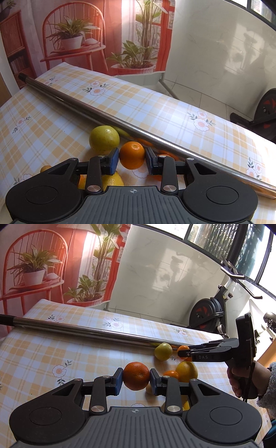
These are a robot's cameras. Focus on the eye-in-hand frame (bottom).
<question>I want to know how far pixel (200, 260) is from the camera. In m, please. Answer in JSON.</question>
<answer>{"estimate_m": 1.127}</answer>
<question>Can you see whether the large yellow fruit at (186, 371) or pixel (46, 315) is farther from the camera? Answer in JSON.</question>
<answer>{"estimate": "pixel (46, 315)"}</answer>
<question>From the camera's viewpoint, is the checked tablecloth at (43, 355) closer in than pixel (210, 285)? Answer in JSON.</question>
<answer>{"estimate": true}</answer>
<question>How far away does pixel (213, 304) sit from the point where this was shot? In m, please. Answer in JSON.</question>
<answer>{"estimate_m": 1.112}</answer>
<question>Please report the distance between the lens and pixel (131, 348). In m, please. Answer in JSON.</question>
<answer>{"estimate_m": 0.344}</answer>
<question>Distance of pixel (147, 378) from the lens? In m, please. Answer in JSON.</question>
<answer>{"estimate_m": 0.136}</answer>
